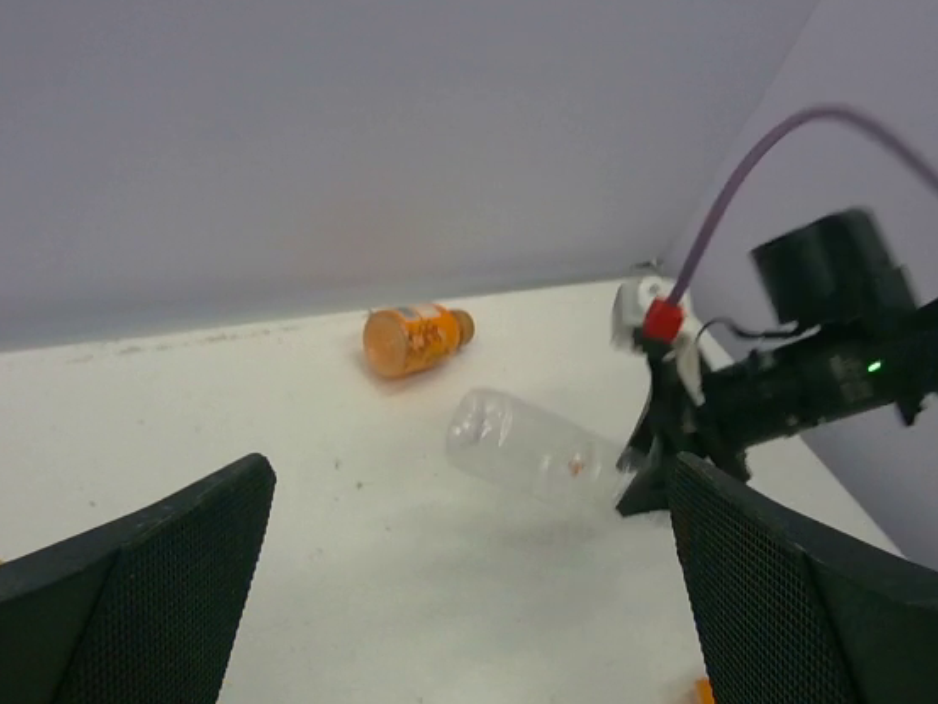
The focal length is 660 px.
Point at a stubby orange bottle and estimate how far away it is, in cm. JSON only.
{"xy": [409, 338], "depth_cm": 60.9}
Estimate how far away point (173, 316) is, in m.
0.630
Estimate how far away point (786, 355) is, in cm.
41.7
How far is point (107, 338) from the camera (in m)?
0.591
